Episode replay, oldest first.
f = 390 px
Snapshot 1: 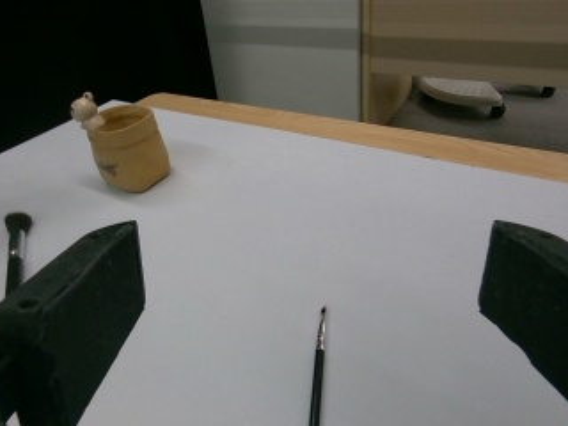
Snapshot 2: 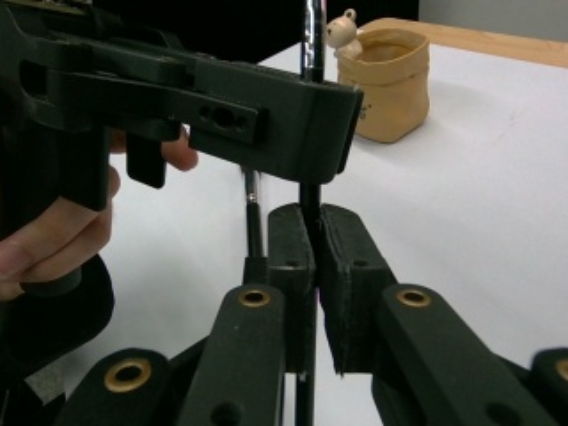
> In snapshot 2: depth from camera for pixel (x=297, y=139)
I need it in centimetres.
It's roughly 9.1 centimeters from the lens.
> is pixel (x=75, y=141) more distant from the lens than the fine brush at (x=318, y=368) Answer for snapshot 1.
yes
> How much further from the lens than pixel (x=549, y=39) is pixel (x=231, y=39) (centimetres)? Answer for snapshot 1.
Roughly 51.2 centimeters farther from the camera.
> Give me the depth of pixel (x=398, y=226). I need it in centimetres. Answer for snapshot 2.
Its depth is about 27.7 centimeters.
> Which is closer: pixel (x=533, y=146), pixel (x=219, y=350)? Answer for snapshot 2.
Pixel (x=219, y=350), by the look of it.
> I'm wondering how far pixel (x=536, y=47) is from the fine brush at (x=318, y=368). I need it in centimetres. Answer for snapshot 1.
~135.0 centimeters
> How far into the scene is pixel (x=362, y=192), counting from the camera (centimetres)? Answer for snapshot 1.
The camera is 38.3 centimeters from pixel (x=362, y=192).
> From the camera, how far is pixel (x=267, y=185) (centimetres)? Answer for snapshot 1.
Around 41.3 centimeters.
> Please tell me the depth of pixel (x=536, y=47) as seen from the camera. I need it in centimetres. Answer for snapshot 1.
It's roughly 118.5 centimeters from the lens.
